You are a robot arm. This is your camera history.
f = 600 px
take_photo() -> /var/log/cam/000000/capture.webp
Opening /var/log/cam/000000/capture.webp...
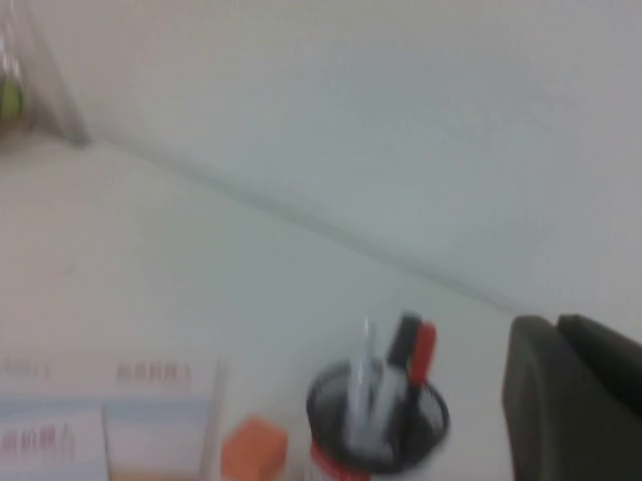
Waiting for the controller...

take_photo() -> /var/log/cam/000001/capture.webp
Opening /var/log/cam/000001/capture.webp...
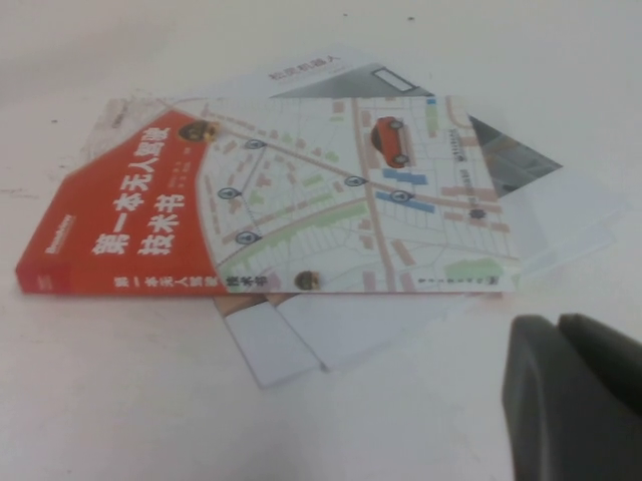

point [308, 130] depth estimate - 15.5 inches
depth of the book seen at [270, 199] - 13.3 inches
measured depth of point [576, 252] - 13.0 inches
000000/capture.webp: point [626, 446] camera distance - 2.8 inches
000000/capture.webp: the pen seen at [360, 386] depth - 16.4 inches
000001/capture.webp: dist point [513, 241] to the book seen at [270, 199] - 5.1 inches
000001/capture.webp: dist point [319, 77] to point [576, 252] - 10.3 inches
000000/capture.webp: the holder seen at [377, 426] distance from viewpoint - 15.7 inches
